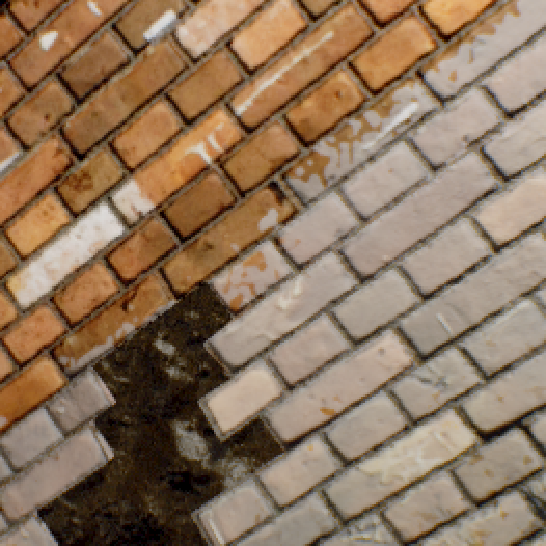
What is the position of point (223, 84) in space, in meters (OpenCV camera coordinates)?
(-0.11, -0.38, 1.34)

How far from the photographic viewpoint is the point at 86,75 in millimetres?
1356

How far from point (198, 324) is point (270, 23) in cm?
62

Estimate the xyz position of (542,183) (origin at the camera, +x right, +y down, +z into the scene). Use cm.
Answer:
(47, -16, 132)

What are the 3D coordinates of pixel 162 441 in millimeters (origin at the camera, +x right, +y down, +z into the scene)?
(-242, 358, 1402)

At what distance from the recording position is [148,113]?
4.46 feet

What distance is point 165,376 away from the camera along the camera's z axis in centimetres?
139

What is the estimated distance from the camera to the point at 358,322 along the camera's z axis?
1.36 meters

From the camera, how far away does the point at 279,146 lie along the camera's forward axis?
135cm

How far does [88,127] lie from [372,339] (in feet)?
2.39

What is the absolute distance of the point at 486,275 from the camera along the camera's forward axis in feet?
4.38

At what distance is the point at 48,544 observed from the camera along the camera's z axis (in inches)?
56.0

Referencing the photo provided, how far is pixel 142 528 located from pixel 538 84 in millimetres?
1176

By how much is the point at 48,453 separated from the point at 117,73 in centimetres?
84

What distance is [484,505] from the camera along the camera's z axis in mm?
1359

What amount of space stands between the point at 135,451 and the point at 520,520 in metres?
0.75

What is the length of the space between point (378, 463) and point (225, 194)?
615 millimetres

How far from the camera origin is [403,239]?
1344mm
